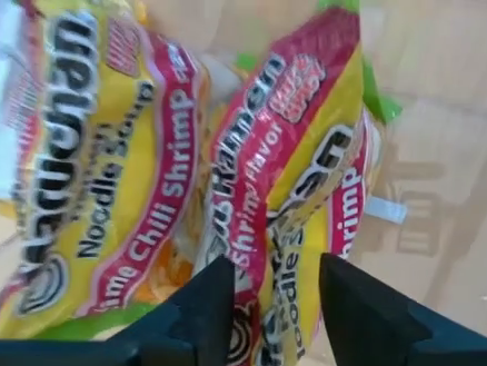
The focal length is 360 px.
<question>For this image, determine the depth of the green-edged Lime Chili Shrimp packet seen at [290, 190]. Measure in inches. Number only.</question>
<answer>3.6</answer>
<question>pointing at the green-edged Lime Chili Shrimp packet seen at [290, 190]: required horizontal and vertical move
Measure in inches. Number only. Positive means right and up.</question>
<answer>(0.1, 1.1)</answer>
